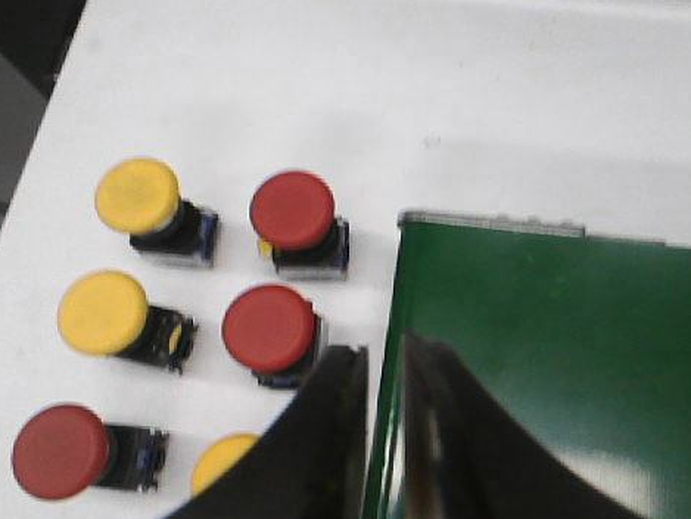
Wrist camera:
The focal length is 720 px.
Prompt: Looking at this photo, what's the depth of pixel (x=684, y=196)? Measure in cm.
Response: 37.5

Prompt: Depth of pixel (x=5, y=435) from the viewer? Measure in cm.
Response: 38.0

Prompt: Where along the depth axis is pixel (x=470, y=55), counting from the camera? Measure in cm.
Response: 41.9

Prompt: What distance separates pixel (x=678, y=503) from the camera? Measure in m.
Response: 0.270

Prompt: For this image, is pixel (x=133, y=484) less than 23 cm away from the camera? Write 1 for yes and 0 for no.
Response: 0

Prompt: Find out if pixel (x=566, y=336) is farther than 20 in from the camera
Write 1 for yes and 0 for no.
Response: 0

